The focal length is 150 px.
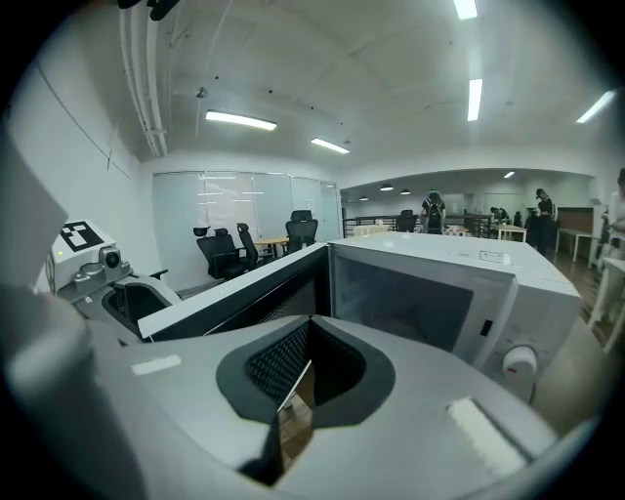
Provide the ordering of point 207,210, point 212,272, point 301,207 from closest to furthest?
point 212,272, point 207,210, point 301,207

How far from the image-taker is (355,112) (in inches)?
117.11

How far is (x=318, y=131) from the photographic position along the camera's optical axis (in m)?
3.66

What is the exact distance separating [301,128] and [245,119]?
80.37 inches

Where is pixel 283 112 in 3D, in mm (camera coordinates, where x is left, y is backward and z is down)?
(673, -2750, -3079)

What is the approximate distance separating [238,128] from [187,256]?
314.1 cm

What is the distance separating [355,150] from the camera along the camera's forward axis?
14.967ft

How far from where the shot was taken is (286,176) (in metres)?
3.99

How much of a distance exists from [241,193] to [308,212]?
1.99 meters

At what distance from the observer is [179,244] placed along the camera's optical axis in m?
2.42

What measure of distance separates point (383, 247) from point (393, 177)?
4879 mm

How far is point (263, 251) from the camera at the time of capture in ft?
9.23

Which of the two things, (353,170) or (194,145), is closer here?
(194,145)

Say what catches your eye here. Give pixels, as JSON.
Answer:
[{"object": "door", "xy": [244, 292]}]

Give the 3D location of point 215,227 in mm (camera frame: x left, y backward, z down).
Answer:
(2138, -2905, -377)

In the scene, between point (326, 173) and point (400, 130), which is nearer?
point (400, 130)

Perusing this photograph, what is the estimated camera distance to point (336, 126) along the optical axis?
11.704 feet

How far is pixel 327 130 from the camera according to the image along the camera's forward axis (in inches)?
145.09
